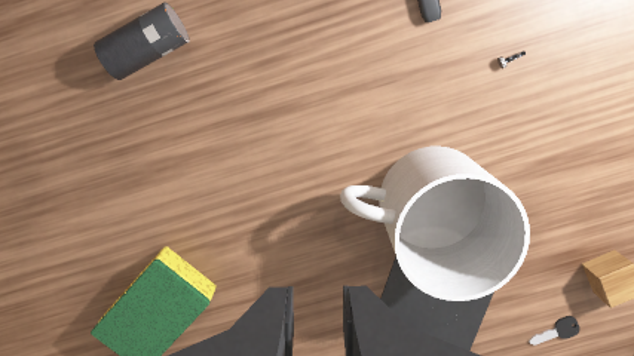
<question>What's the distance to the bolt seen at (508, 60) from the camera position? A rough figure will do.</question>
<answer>41 centimetres</answer>
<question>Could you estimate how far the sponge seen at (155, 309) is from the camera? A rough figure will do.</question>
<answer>44 centimetres</answer>
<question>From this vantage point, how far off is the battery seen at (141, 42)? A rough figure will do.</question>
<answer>38 centimetres</answer>
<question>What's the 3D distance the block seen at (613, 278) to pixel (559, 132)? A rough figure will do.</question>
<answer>13 centimetres</answer>
